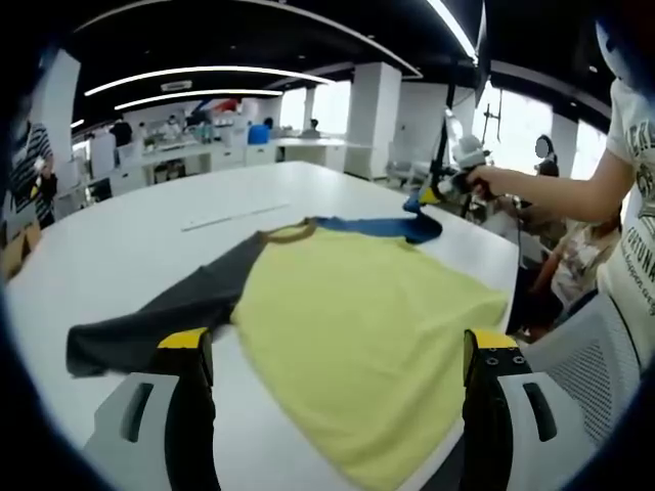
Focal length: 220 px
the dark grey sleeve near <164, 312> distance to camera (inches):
7.5
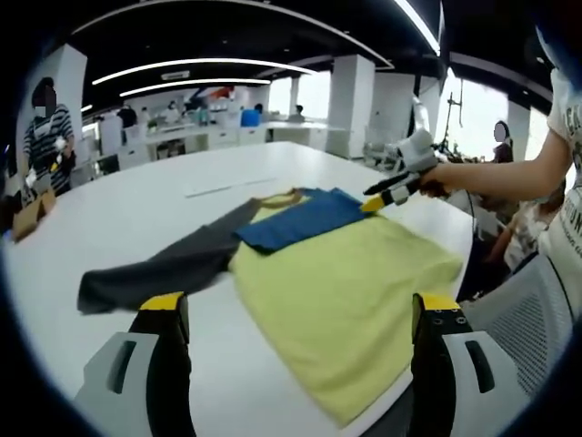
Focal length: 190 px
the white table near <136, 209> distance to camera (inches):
14.8
